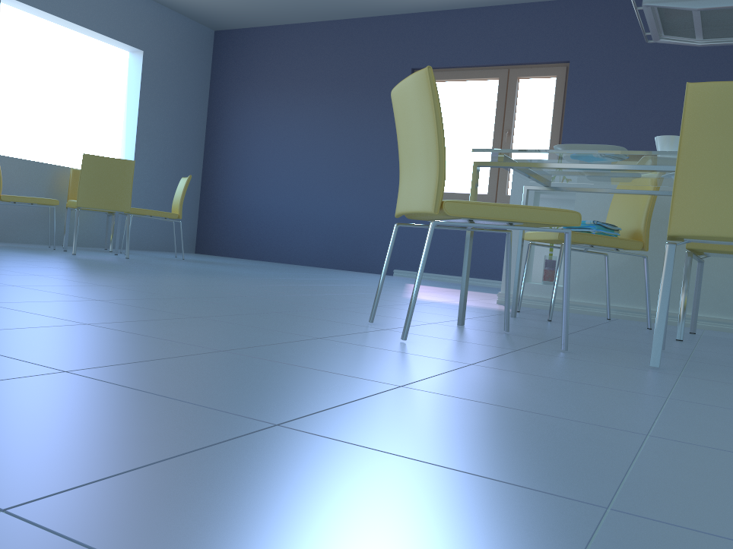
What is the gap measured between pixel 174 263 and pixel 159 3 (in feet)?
11.3

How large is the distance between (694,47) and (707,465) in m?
5.26

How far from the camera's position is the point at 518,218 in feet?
5.74

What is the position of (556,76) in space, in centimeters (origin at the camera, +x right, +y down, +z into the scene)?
(163, -170, 576)

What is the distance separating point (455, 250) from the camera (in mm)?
6124

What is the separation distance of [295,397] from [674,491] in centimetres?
51

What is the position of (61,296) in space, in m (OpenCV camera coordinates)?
(-0.90, 0.07, 2.01)

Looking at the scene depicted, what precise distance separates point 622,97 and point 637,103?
0.43 ft

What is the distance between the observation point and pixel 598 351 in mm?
1891

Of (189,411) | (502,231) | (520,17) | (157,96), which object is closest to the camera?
(189,411)

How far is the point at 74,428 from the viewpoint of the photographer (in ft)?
2.42

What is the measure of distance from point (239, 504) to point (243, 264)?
527 centimetres

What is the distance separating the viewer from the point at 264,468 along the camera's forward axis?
664mm

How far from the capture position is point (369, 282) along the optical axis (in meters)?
4.64

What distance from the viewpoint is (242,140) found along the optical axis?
23.9 feet

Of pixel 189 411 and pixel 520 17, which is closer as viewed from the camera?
pixel 189 411

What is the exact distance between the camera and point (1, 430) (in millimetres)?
708

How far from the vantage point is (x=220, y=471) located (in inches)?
25.4

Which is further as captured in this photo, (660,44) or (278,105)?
(278,105)

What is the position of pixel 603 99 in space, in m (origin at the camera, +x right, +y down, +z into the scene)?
(1.95, -1.45, 5.53)

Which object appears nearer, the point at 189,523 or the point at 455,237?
the point at 189,523

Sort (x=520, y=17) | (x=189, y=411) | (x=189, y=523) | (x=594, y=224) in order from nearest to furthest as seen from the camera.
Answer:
(x=189, y=523) → (x=189, y=411) → (x=594, y=224) → (x=520, y=17)

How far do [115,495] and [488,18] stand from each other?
241 inches
